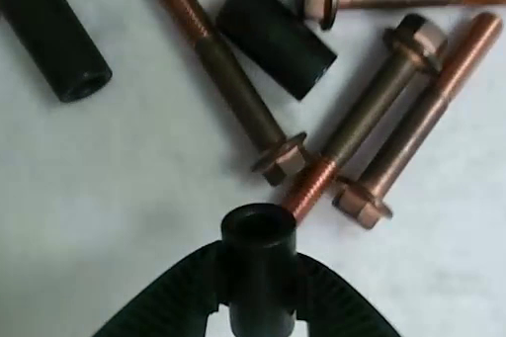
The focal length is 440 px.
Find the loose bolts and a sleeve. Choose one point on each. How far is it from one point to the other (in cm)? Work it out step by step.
Loose bolts: pixel (232, 73), depth ≈ 13.6 cm
Sleeve: pixel (260, 300), depth ≈ 11.9 cm
Difference across the image ≈ 6.6 cm
Depth difference = 13.6 - 11.9 = 1.7 cm
Total distance = √(difference across the image² + depth difference²) = √(6.6² + 1.7²) = 6.8 cm
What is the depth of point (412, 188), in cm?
14.7
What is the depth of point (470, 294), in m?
0.15
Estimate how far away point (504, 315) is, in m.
0.15
